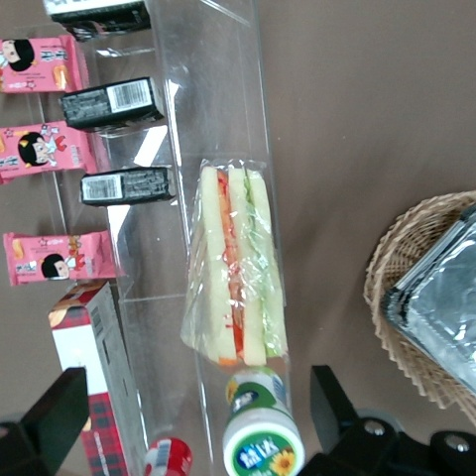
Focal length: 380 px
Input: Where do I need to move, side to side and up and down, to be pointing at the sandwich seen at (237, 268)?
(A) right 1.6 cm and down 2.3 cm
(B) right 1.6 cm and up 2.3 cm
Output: B
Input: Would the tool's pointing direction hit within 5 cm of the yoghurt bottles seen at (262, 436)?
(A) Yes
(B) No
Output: B
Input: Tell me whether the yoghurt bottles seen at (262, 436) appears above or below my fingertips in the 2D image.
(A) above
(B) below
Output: B
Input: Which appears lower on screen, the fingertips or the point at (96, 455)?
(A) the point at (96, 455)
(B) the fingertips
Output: A
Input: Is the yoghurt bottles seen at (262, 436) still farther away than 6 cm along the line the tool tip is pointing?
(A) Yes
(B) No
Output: A
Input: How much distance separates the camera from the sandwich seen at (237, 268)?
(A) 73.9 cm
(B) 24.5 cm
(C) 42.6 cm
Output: B
